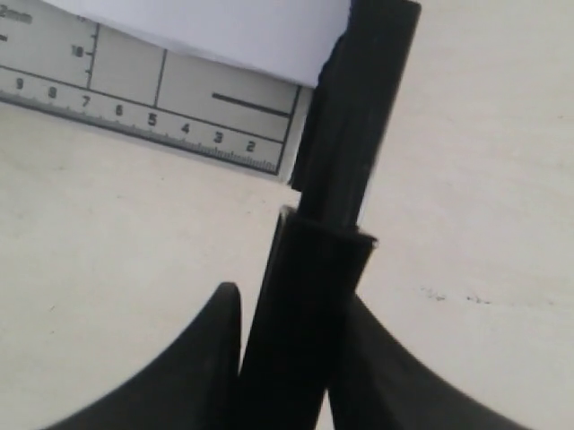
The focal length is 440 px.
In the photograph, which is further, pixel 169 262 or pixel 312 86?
pixel 169 262

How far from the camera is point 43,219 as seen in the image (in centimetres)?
18.1

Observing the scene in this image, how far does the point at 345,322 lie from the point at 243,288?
0.306 ft

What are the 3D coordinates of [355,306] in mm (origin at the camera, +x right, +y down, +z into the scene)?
(17, 27, 102)

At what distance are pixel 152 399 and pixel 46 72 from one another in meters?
0.106

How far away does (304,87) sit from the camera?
12.8cm

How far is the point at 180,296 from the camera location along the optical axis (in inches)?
7.31

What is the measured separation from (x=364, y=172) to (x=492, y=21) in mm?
99

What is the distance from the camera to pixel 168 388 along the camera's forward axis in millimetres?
70

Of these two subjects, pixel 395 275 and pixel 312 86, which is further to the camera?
pixel 395 275

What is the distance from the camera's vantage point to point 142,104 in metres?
0.132

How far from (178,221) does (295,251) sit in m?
0.093

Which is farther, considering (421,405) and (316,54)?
(316,54)

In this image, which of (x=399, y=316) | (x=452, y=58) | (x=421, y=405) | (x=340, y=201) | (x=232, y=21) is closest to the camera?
(x=421, y=405)

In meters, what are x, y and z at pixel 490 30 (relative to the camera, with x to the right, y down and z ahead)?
(0.074, -0.057, 0.159)

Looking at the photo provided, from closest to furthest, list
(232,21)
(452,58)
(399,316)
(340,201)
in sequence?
(340,201), (232,21), (452,58), (399,316)

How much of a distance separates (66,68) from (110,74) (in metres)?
0.013

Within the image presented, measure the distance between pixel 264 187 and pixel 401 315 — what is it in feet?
0.253

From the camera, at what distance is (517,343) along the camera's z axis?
7.18 inches

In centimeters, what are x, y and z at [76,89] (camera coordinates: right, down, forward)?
(-6.1, -3.0, 13.3)

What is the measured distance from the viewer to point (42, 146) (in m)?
0.175

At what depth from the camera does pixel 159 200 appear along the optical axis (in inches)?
6.99

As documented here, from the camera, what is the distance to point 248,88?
0.426 feet
